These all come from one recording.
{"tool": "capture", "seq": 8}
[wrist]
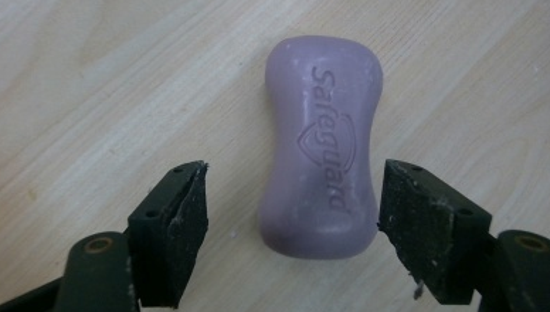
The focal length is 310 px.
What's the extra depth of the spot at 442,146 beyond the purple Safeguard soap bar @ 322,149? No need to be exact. 38 millimeters
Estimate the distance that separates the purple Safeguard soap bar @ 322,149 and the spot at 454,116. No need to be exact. 87 millimeters
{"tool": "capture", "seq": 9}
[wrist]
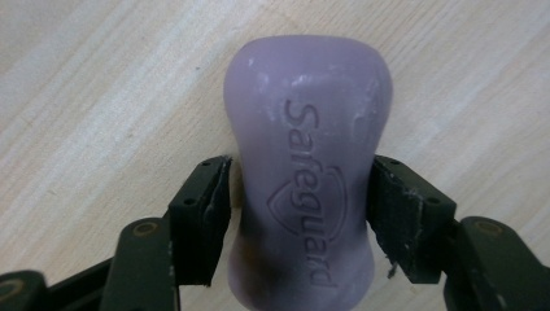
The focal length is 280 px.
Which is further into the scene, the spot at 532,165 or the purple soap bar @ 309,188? The spot at 532,165
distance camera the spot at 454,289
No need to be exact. 64 millimeters
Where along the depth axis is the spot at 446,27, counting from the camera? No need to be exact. 104 millimeters
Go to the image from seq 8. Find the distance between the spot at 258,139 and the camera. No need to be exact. 146 millimeters
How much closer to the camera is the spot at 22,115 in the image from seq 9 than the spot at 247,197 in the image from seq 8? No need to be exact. 46 millimeters
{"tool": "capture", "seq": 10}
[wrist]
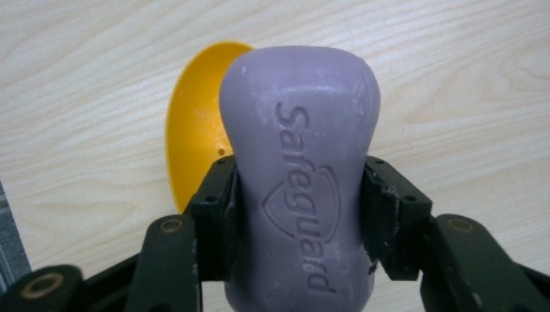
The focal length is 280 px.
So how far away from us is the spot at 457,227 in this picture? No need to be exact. 66 millimeters
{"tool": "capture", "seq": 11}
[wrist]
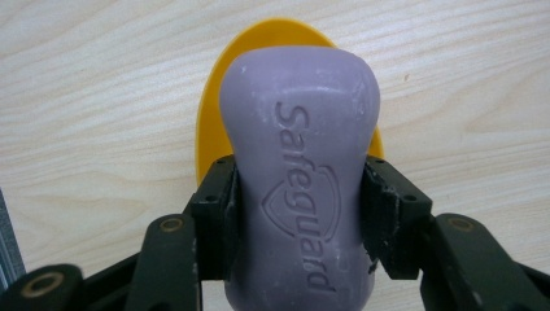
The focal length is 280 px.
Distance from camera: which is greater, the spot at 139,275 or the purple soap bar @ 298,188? The purple soap bar @ 298,188
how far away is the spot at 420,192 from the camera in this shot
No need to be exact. 73 millimeters
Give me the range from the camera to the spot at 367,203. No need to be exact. 85 millimeters
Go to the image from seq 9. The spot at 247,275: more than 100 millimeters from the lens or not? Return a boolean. False
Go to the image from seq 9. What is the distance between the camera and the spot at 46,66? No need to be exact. 95 millimeters
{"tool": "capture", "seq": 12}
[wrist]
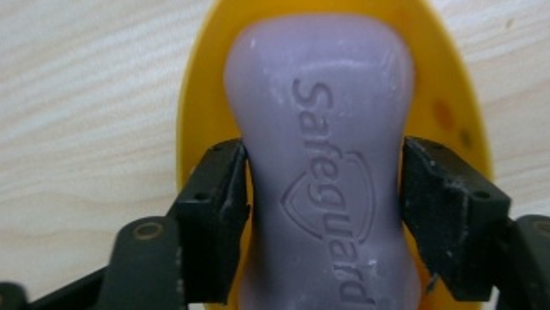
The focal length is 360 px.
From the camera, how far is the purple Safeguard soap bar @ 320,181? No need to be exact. 78 millimeters
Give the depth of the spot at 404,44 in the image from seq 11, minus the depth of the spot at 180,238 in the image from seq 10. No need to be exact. 102 millimeters
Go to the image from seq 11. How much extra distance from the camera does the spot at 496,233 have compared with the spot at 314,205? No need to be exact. 98 millimeters
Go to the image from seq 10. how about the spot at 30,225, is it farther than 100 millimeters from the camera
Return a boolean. True
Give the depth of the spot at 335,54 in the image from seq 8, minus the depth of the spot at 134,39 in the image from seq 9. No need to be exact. 27 millimeters
